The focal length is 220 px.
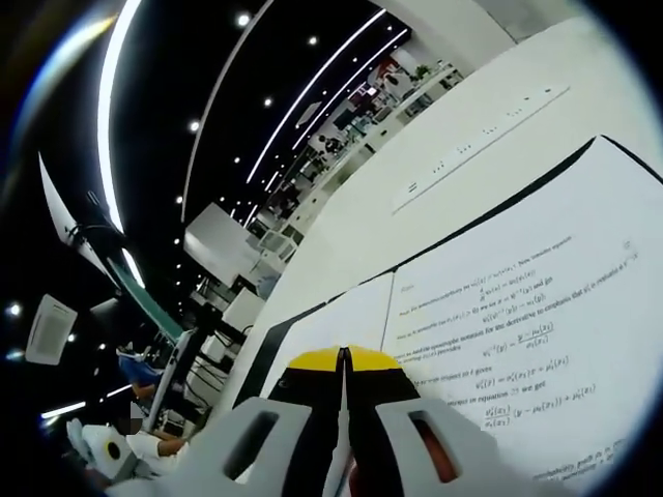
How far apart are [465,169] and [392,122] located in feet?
6.441

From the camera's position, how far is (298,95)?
396.2cm

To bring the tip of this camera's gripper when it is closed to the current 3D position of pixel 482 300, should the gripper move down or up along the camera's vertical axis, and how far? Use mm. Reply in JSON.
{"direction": "up", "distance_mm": 38}

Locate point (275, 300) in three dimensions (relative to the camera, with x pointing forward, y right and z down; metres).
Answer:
(0.524, -0.161, 0.120)

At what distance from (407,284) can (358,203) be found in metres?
0.350

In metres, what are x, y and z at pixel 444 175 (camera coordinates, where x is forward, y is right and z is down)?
(0.229, 0.126, -0.093)

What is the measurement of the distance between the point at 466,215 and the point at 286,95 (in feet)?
16.551

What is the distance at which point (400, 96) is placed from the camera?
322.8 centimetres

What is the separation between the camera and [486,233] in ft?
0.385

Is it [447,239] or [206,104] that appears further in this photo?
[206,104]

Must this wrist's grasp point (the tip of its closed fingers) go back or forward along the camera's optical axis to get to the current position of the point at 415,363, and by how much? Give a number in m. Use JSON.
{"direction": "back", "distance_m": 0.024}

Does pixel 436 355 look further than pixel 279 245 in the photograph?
No

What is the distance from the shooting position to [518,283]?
0.257 feet

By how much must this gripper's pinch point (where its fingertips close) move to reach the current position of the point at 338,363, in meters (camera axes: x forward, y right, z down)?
(-0.034, -0.005, -0.011)

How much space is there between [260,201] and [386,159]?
5.382m

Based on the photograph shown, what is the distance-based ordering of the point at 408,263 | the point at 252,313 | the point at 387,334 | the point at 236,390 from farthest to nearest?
the point at 252,313, the point at 236,390, the point at 408,263, the point at 387,334

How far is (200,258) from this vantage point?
420.3 centimetres

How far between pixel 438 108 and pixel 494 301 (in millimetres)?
665

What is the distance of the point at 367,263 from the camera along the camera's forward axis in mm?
250

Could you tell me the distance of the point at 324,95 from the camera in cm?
498.9

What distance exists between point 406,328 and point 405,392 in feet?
0.208

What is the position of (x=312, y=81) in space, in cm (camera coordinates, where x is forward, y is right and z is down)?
(372.9, -60.1, -380.8)

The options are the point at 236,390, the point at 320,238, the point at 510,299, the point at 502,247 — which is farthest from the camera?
the point at 320,238

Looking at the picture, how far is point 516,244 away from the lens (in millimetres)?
91

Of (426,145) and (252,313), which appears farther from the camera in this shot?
(252,313)

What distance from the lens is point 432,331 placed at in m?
0.108

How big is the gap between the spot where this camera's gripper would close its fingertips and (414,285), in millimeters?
67
